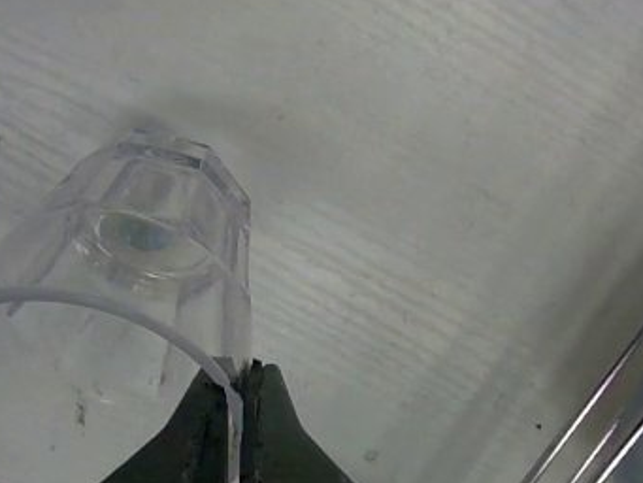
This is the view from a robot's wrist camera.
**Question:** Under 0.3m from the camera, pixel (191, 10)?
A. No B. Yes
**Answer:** B.

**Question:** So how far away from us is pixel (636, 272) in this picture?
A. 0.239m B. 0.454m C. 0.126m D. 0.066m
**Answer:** A.

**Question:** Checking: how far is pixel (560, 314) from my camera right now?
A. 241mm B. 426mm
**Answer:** A.

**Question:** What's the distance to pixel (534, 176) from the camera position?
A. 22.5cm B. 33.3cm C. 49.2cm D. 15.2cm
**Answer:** A.

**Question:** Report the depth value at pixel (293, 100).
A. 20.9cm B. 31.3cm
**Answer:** A.

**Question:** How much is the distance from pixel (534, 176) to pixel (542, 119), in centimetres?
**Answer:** 1.7cm.

